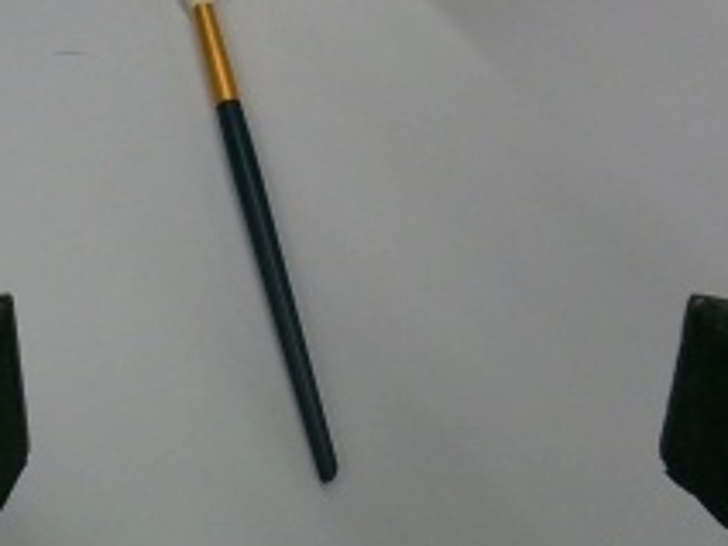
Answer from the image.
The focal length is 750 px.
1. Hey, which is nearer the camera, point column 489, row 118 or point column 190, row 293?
Point column 190, row 293.
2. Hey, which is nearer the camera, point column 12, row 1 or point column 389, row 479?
Point column 389, row 479.
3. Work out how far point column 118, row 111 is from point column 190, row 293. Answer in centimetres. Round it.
Approximately 6 cm.
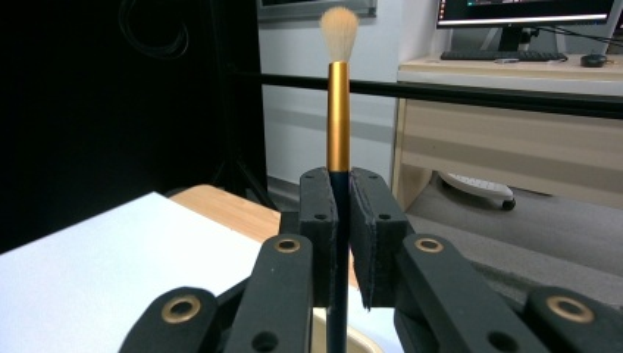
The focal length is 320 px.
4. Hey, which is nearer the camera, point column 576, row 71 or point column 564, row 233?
Point column 576, row 71.
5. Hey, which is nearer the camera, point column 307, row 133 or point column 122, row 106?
Point column 122, row 106.
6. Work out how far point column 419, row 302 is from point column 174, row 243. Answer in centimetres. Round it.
Approximately 42 cm.
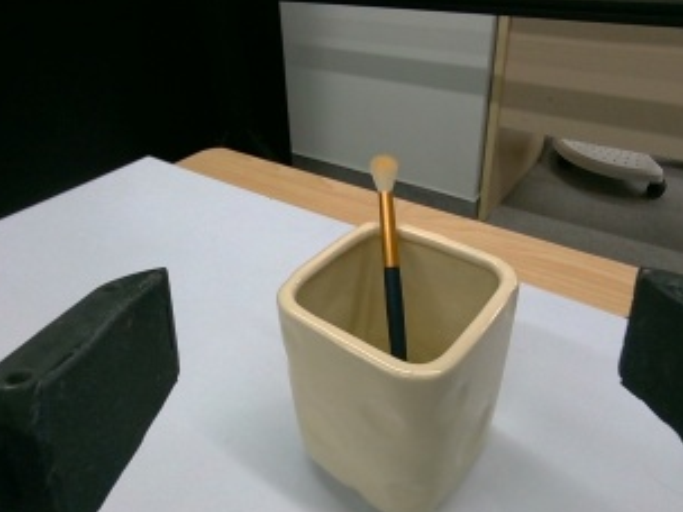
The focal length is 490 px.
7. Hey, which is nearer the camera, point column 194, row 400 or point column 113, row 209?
Point column 194, row 400.
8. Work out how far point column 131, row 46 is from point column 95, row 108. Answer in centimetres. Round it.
Approximately 20 cm.
